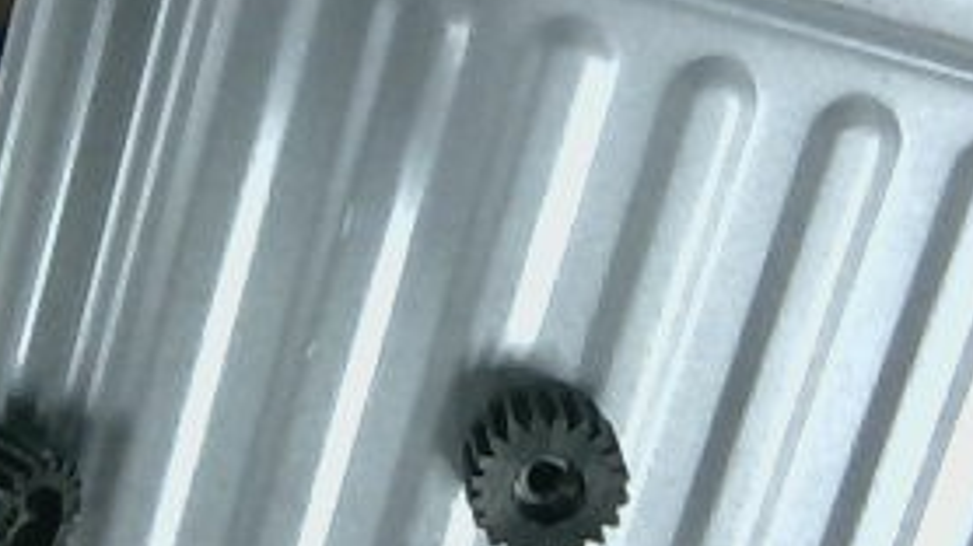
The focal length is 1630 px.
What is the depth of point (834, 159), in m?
0.218
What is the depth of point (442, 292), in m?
0.220
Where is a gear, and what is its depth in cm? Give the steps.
Pixel: (547, 474)
Endpoints: (471, 496), (617, 447)
Size in the image = √((617 - 471)² + (496 - 447)²) = 154 px
Physical size ≈ 2.0 cm
Distance = focal length × physical size / size in the image = 1630 × 2.0 / 154 = 21.2 cm
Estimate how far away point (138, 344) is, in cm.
22.1
